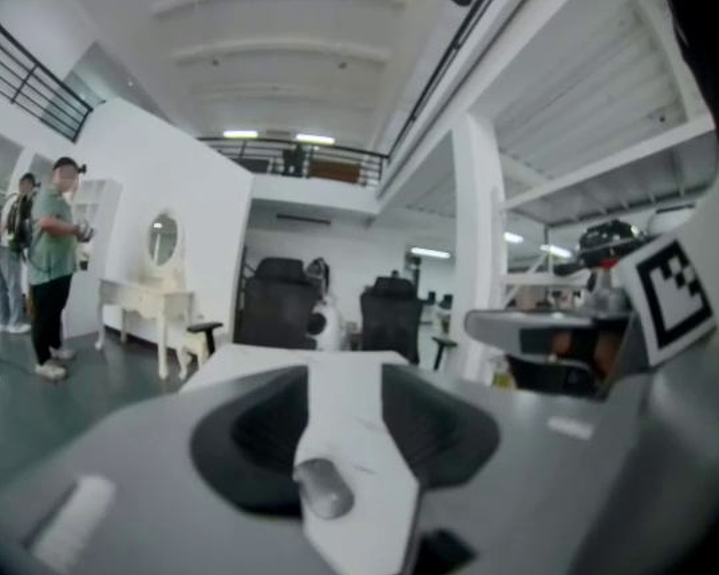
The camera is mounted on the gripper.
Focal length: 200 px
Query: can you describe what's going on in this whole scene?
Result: it's a wide-angle view from a gripper over a white tabletop, inside a big white room with a railed upper level. there are two dark office chairs past the table, and a white vanity with a mirror off to the left. a couple of people are standing on the left side, one of them in a green shirt.
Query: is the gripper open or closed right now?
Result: it looks open
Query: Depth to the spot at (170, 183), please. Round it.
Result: Approximately 1.5 metres.
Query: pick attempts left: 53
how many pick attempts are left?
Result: there are 53 pick attempts left.
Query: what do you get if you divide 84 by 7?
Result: 12
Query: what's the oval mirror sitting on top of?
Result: a white vanity table
